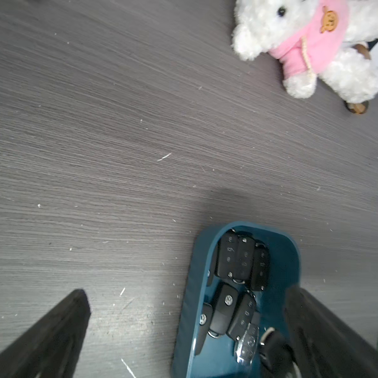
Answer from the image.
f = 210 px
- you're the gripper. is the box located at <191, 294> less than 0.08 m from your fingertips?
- nope
